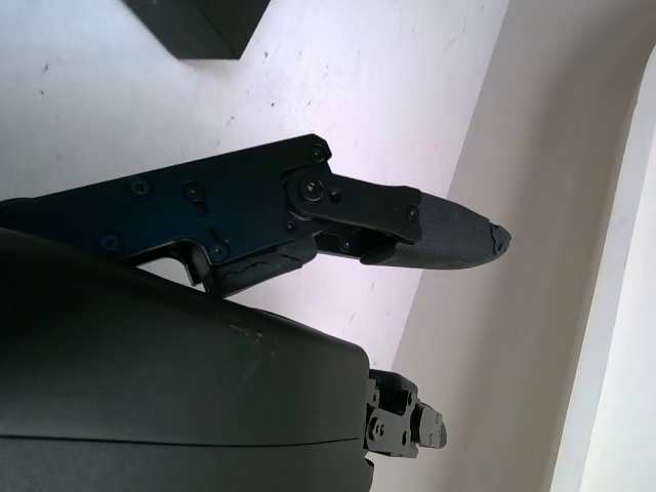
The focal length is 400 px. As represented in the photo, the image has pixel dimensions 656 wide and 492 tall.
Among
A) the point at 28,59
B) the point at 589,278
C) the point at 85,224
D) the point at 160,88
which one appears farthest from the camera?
the point at 589,278

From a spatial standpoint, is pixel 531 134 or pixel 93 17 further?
pixel 531 134

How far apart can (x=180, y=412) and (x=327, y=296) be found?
1.044 ft

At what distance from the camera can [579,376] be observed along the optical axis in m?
0.529

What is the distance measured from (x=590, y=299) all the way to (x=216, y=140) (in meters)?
0.555

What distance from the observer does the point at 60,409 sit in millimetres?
49

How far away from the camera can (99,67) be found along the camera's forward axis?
0.547 ft

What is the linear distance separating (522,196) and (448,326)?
257mm

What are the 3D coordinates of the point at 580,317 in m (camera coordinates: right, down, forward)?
(0.359, 0.103, 0.587)

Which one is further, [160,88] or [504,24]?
[504,24]

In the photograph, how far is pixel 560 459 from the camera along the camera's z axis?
20.04 inches

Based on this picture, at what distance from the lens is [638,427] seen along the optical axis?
0.575 m

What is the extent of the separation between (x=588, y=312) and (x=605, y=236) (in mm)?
114

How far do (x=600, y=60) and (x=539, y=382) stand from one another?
563 millimetres

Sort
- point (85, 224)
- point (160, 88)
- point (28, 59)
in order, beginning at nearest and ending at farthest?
1. point (85, 224)
2. point (28, 59)
3. point (160, 88)

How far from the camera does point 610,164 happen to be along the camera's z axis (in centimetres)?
64.4

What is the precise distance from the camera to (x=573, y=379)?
0.538 meters

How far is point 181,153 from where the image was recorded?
213mm

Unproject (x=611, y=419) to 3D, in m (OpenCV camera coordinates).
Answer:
(0.398, 0.251, 0.578)

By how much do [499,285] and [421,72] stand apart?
0.351 metres

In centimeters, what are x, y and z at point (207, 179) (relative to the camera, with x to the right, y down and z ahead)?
(-2.4, -1.3, 7.6)

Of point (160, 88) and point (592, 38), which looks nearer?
point (160, 88)

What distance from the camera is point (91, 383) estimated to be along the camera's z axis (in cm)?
5.2
